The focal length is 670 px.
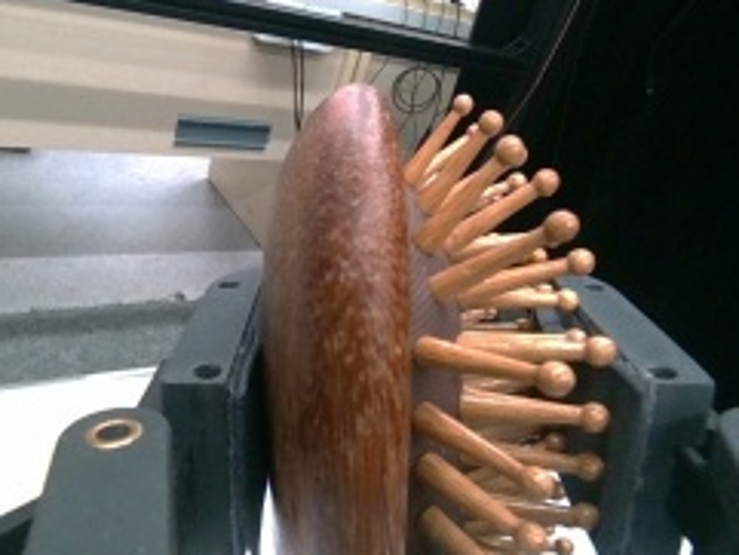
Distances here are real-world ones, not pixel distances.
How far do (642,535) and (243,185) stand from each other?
189.3 centimetres

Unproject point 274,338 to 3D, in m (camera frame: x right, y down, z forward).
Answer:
(-0.011, 0.007, 0.079)

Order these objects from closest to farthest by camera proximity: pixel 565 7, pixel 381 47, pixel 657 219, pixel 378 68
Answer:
pixel 381 47 → pixel 565 7 → pixel 657 219 → pixel 378 68

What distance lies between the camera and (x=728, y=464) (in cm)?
7.0

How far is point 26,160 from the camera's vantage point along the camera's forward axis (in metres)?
1.84

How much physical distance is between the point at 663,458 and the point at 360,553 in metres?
0.04

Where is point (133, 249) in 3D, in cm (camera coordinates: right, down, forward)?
(-58.7, -6.8, 162.4)

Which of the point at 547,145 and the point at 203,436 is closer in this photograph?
the point at 203,436

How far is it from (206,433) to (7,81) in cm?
128.5

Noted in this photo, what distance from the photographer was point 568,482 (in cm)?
8.8

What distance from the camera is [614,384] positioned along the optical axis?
0.08 metres

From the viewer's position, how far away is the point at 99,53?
3.902ft

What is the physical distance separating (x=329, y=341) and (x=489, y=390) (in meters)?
0.03

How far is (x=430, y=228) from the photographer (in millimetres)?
101

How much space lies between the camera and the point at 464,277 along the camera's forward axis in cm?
9.5

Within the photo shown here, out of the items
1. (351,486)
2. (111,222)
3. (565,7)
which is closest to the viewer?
(351,486)

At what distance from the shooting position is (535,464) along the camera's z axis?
0.09 metres

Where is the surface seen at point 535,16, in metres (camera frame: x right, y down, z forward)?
(0.311, -0.492, 1.271)

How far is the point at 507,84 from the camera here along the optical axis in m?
1.33

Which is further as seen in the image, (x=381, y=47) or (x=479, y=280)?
(x=381, y=47)

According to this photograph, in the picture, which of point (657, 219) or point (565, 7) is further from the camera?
point (657, 219)

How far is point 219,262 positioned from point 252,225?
8.22 inches

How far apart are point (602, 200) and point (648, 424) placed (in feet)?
4.67
